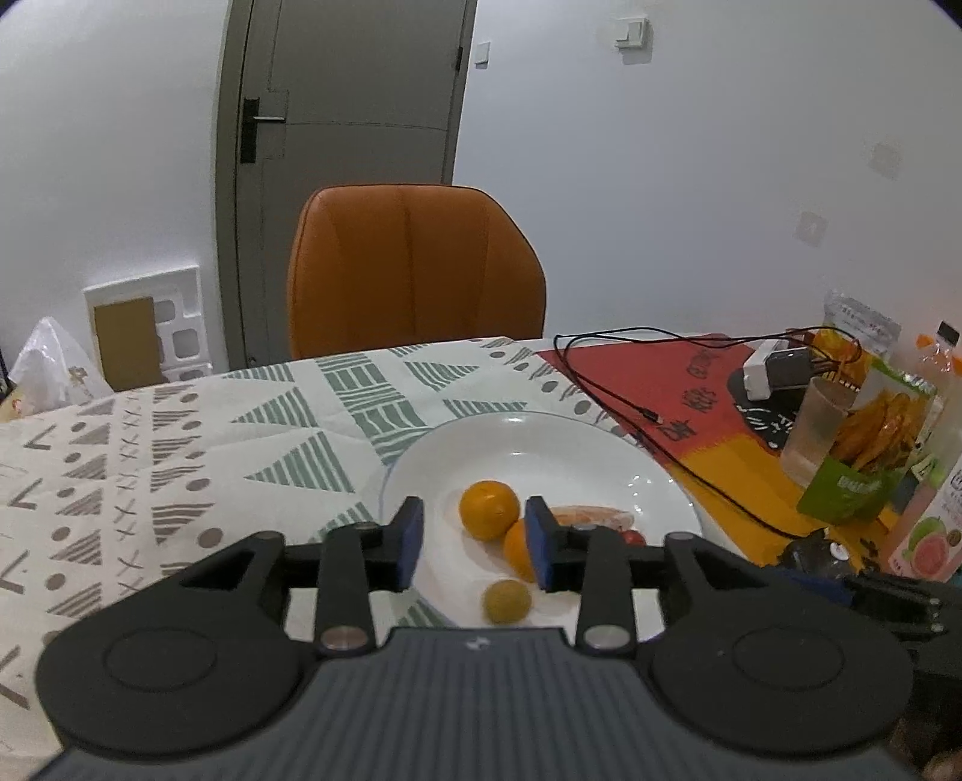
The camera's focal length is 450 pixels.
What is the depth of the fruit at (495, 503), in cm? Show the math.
True span ≈ 3.7 cm
Edges: (463, 525), (513, 492)
Apparent span = √((513 - 463)² + (525 - 492)²) = 60 px
Depth = focal length × true span / apparent span = 450 × 3.7 / 60 = 27.8 cm
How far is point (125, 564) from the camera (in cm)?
20.3
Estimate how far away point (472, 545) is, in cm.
27.3
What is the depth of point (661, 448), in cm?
40.1
